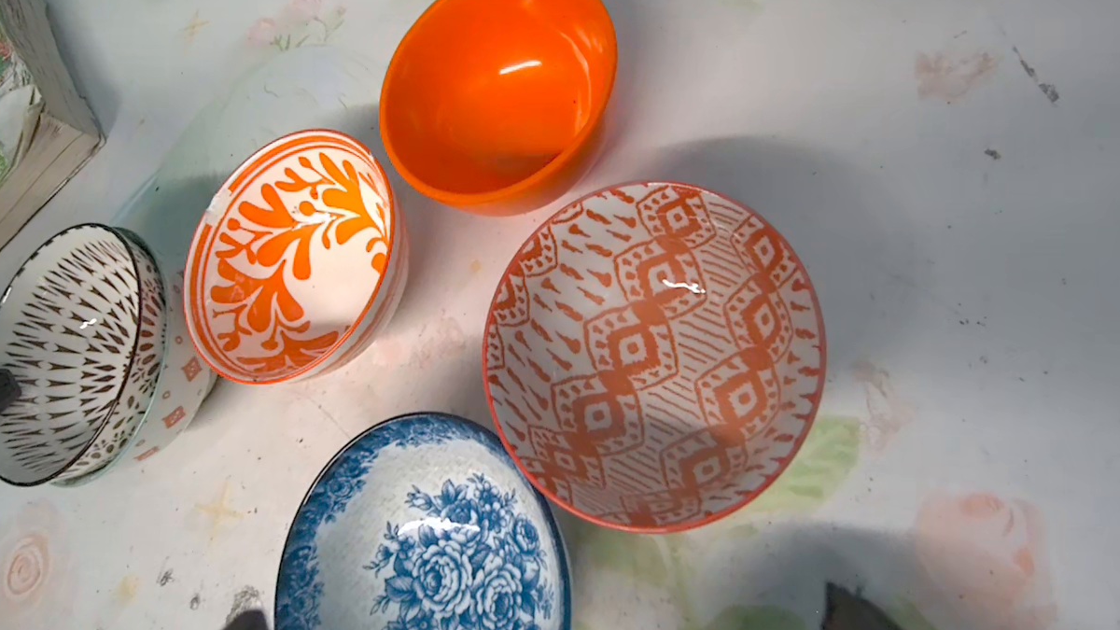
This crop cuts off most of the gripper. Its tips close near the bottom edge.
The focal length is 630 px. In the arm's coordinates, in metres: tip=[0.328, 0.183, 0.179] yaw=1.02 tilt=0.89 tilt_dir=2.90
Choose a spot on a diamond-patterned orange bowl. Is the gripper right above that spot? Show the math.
Diamond-patterned orange bowl: pixel (654, 333)
Spot straight below the gripper: (693, 572)
Gap right in the image ≈ -0.007 m
Gap up in the image ≈ 0.086 m
Image right, in the arm's axes = (cos(yaw), sin(yaw)) = (cos(1.02), sin(1.02)) = (0.523, 0.852)
Image up, in the arm's axes = (-sin(yaw), cos(yaw)) = (-0.852, 0.523)
Move = gap right × image right + gap up × image up = -0.007 × (0.523, 0.852) + 0.086 × (-0.852, 0.523) = (-0.077, 0.039) m
New position = tip + move = (0.328, 0.183) + (-0.077, 0.039) = (0.251, 0.222) m
Distance to move = √((-0.077)² + 0.039²) = 0.086 m
Lined up (within 0.02 m)? 0.086 ≥ 0.02, so no
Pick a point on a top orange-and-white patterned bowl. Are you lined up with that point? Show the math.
Top orange-and-white patterned bowl: pixel (300, 247)
Spot straight below the gripper: (693, 572)
Gap right in the image ≈ -0.184 m
Gap up in the image ≈ 0.141 m
Image right, in the arm's axes = (cos(yaw), sin(yaw)) = (cos(1.02), sin(1.02)) = (0.523, 0.852)
Image up, in the arm's axes = (-sin(yaw), cos(yaw)) = (-0.852, 0.523)
Move = gap right × image right + gap up × image up = -0.184 × (0.523, 0.852) + 0.141 × (-0.852, 0.523) = (-0.216, -0.083) m
New position = tip + move = (0.328, 0.183) + (-0.216, -0.083) = (0.112, 0.100) m
Distance to move = √((-0.216)² + (-0.083)²) = 0.231 m
Lined up (within 0.02 m)? 0.231 ≥ 0.02, so no
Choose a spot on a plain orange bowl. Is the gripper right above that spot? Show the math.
Plain orange bowl: pixel (499, 80)
Spot straight below the gripper: (693, 572)
Gap right in the image ≈ -0.074 m
Gap up in the image ≈ 0.213 m
Image right, in the arm's axes = (cos(yaw), sin(yaw)) = (cos(1.02), sin(1.02)) = (0.523, 0.852)
Image up, in the arm's axes = (-sin(yaw), cos(yaw)) = (-0.852, 0.523)
Move = gap right × image right + gap up × image up = -0.074 × (0.523, 0.852) + 0.213 × (-0.852, 0.523) = (-0.220, 0.048) m
New position = tip + move = (0.328, 0.183) + (-0.220, 0.048) = (0.108, 0.231) m
Distance to move = √((-0.220)² + 0.048²) = 0.225 m
Lined up (within 0.02 m)? 0.225 ≥ 0.02, so no
